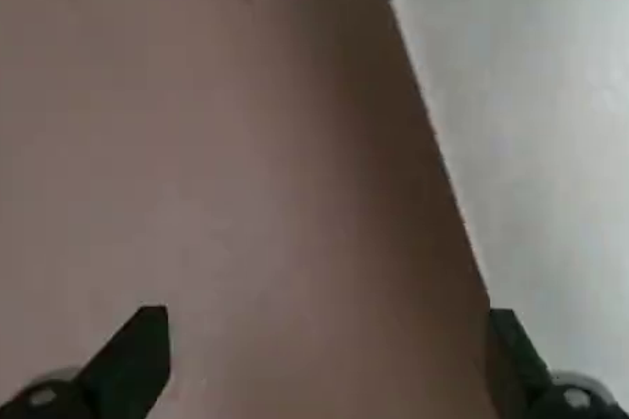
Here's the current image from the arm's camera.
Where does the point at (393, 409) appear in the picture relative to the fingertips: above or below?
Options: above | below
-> below
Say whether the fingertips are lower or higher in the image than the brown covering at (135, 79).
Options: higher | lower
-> lower
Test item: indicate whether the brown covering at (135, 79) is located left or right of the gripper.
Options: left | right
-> left
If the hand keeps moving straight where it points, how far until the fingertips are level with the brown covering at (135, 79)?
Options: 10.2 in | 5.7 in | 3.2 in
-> 10.2 in
